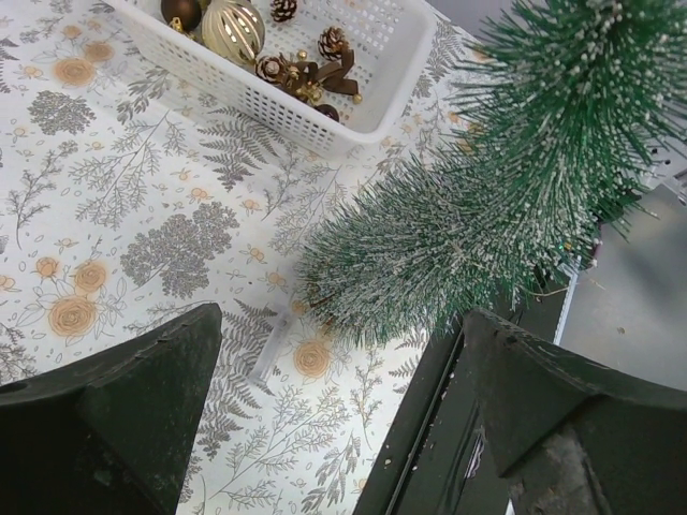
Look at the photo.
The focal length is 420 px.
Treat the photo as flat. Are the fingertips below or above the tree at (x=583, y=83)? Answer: below
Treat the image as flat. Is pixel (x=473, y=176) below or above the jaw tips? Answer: above
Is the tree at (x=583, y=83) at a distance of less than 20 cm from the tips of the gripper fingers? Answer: yep
